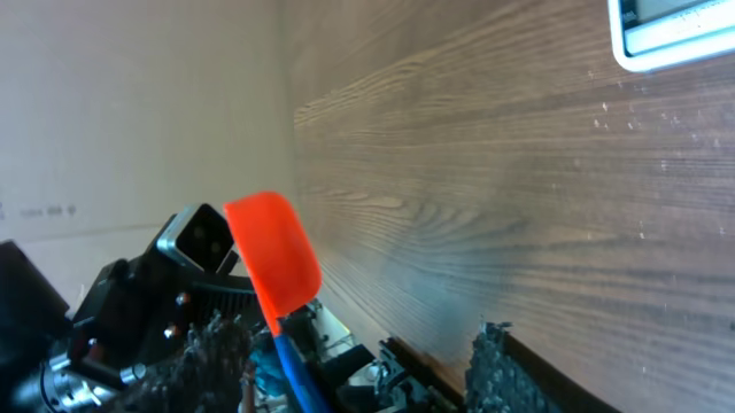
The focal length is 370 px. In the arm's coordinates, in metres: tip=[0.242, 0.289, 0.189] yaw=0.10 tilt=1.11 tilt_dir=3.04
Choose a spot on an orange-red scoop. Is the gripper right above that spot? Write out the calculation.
Orange-red scoop: at (267, 228)
Going straight down, the gripper lands at: (727, 232)
Error right in the image ≈ -0.089 m
Error up in the image ≈ 0.005 m
Image right, in the arm's axes = (cos(yaw), sin(yaw)) = (cos(0.10), sin(0.10)) = (0.995, 0.100)
Image up, in the arm's axes = (-sin(yaw), cos(yaw)) = (-0.100, 0.995)
Move = error right × image right + error up × image up = -0.089 × (0.995, 0.100) + 0.005 × (-0.100, 0.995) = (-0.089, -0.004) m
New position = tip + move = (0.242, 0.289) + (-0.089, -0.004) = (0.153, 0.285) m
Distance to move = √((-0.089)² + (-0.004)²) = 0.089 m
Lined up (within 0.02 m)? 0.089 ≥ 0.02, so no
